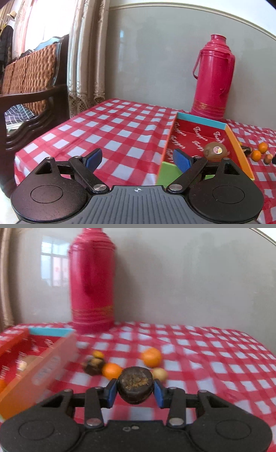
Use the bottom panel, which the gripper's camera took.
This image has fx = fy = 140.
Of the open cardboard box at <36, 377> and the tall red thermos at <92, 277>, the one in front from the camera's view is the open cardboard box.
The distance separating the surface at <196, 269> and the dark brown round fruit at <135, 384> is roughly 50.5 cm.
Depth comparison of the dark brown round fruit at <135, 384> and the surface at <167, 448>: the farther is the dark brown round fruit at <135, 384>.
From the open cardboard box at <36, 377> to the tall red thermos at <92, 277> it is 28.5 cm.
